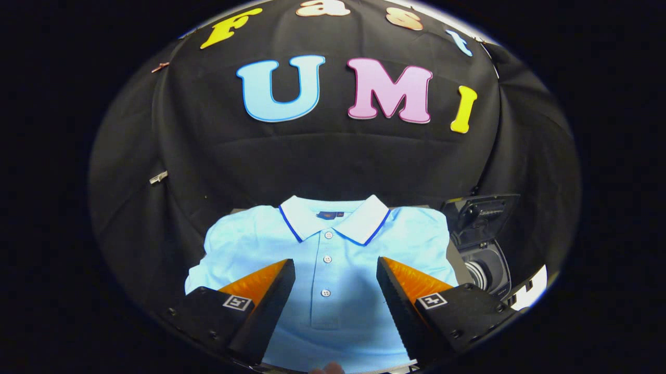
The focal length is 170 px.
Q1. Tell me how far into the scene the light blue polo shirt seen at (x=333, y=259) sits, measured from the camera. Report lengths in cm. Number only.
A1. 17.8

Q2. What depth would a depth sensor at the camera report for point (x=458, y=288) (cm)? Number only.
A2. 6.4

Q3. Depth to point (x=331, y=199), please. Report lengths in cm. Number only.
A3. 81.0

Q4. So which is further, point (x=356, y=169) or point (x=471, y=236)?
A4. point (x=356, y=169)

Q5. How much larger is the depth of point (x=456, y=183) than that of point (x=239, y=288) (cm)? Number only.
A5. 74.5

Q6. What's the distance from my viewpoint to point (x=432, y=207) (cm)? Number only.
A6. 91.9

